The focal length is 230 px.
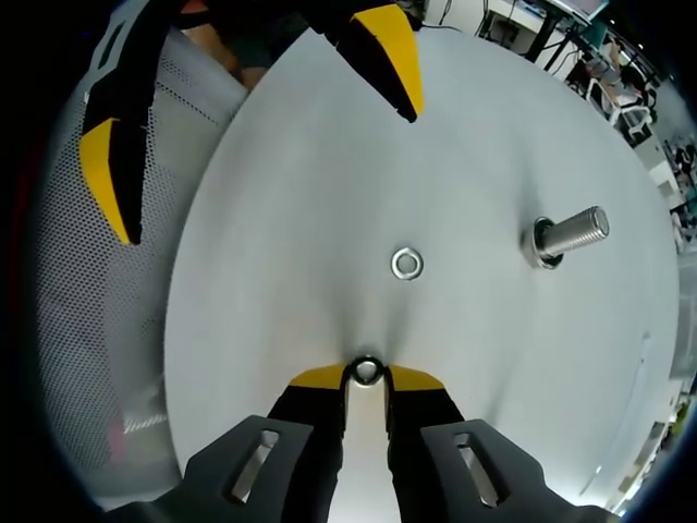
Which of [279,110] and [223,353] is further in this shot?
[279,110]

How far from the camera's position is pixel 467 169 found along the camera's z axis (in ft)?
0.459

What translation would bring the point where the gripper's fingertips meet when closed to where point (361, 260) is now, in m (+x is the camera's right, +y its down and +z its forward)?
(-0.001, -0.064, 0.005)

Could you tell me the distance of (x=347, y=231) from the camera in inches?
5.24

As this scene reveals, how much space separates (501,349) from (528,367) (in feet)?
0.108

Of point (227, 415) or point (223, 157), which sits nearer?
point (227, 415)

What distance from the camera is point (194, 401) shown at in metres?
0.115

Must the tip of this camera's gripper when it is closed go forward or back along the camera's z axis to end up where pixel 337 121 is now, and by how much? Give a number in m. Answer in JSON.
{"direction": "forward", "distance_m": 0.023}

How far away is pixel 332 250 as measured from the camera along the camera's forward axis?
5.18 inches

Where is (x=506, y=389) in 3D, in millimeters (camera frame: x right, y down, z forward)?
(101, 83, 114)

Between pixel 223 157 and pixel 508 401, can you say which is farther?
pixel 223 157

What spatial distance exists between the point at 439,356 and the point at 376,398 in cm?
4.3

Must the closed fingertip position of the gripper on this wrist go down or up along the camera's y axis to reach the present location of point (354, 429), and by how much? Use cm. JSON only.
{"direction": "down", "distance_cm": 3.6}

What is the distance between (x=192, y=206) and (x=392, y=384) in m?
0.177

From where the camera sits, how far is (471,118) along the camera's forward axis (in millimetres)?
149

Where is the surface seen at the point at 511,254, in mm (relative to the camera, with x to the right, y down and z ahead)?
(103, -7, 129)

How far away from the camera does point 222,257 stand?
0.133 metres

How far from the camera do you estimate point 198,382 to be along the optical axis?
118 millimetres

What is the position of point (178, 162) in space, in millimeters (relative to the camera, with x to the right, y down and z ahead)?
(-149, -86, 136)

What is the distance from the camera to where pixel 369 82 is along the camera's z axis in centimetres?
6.5

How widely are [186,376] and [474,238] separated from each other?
0.719ft

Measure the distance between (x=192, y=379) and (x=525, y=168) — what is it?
11.97 inches

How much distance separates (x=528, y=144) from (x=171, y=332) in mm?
336

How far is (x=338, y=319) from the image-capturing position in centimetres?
12.5

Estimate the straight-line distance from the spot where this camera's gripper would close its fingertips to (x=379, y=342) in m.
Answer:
0.021
